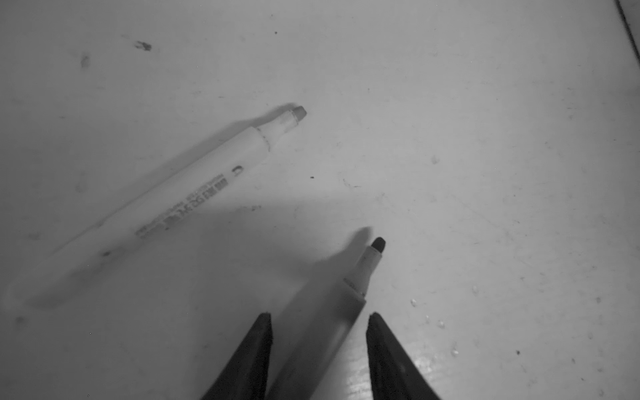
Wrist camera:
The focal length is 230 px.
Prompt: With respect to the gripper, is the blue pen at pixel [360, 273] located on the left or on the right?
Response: right

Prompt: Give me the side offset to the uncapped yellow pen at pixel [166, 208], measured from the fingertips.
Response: 5.6 cm left

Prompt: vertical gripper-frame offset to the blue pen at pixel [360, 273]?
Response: 1.3 cm up

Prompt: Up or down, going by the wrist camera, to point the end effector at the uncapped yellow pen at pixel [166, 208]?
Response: up

